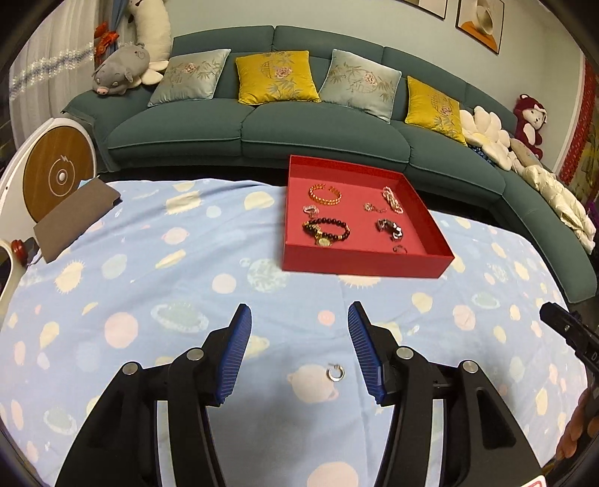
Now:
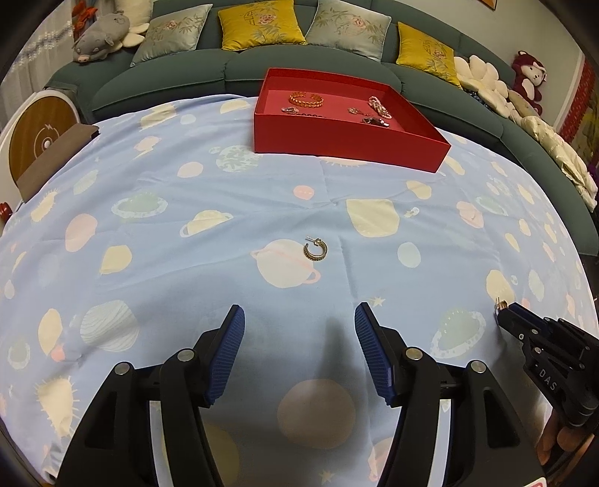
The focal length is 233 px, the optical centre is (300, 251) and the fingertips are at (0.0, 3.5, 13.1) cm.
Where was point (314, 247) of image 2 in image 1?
[334, 371]
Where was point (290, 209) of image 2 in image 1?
[316, 336]
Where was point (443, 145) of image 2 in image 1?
[449, 259]
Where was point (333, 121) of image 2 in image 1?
[353, 251]
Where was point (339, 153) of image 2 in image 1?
[357, 271]
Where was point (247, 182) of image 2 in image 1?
[278, 307]
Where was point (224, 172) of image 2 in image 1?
[256, 291]
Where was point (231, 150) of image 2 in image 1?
[260, 265]
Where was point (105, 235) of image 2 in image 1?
[148, 339]
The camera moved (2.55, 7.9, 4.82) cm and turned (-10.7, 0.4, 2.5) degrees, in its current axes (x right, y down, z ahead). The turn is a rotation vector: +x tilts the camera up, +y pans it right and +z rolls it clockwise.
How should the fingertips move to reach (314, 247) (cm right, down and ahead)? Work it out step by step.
Same point in image 1: (334, 371)
Lens distortion: too large to triangulate
Estimated depth ≈ 17.6 cm
Right of the camera = (x - centre x) * depth / focal length = (314 - 300) * 17.6 / 233 = 1.1 cm
Down from the camera = (y - centre y) * depth / focal length = (247 - 251) * 17.6 / 233 = -0.3 cm
Offset = (right, down, depth) - fingertips = (1.1, -0.3, 17.6) - (0.0, 3.5, 13.1) = (1.1, -3.8, 4.5) cm
Would the fingertips close on that exact spot? no
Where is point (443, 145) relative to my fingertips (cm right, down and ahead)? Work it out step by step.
Same point in image 1: (449, 259)
Lens distortion: too large to triangulate
Estimated depth ≈ 22.2 cm
Right of the camera ≈ 17.4 cm
Down from the camera ≈ -12.9 cm
Offset = (right, down, depth) - fingertips = (17.4, -12.9, 22.2) - (0.0, 3.5, 13.1) = (17.4, -16.4, 9.1) cm
Would the fingertips close on that exact spot? no
